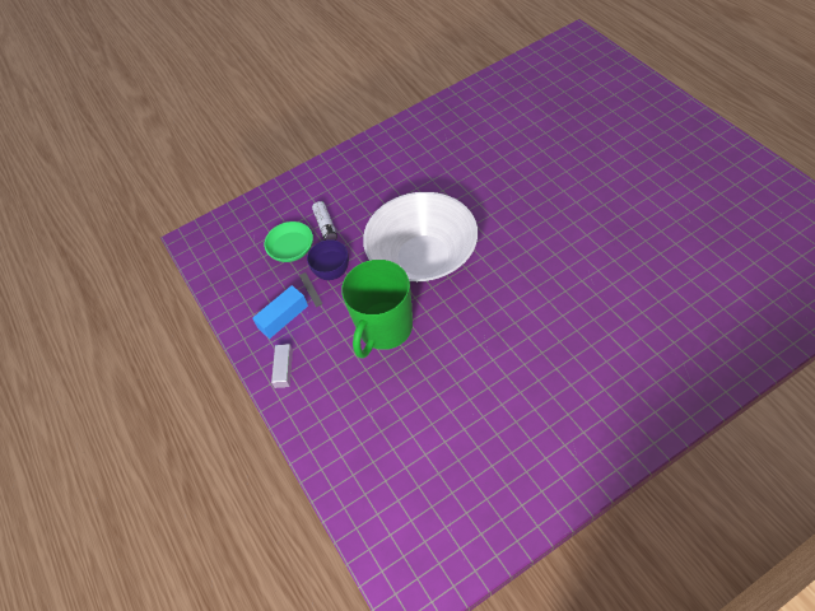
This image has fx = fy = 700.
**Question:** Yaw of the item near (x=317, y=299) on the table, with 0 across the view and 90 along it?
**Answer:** 63 deg

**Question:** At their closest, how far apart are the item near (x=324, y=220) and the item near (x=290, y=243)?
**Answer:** 1.5 centimeters

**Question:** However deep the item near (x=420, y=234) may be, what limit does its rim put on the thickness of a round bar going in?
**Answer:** 15.5 centimeters

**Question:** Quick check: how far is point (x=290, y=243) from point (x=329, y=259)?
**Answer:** 7.1 centimeters

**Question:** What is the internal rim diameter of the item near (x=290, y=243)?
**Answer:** 7.0 centimeters

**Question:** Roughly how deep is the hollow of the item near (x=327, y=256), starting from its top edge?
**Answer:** 2.2 centimeters

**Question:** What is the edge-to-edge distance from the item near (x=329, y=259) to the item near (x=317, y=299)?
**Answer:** 1.0 centimeters

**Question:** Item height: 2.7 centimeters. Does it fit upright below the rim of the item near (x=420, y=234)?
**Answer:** yes

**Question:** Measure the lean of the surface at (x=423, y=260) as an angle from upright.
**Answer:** 90 deg

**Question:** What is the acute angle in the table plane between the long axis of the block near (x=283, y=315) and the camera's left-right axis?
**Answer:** 45 deg

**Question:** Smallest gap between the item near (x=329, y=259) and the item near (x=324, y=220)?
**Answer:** 1.5 centimeters

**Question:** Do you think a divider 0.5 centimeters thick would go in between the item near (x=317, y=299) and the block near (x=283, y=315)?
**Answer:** yes

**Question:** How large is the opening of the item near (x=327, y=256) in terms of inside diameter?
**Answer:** 5.8 centimeters

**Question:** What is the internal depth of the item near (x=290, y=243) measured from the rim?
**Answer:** 1.4 centimeters

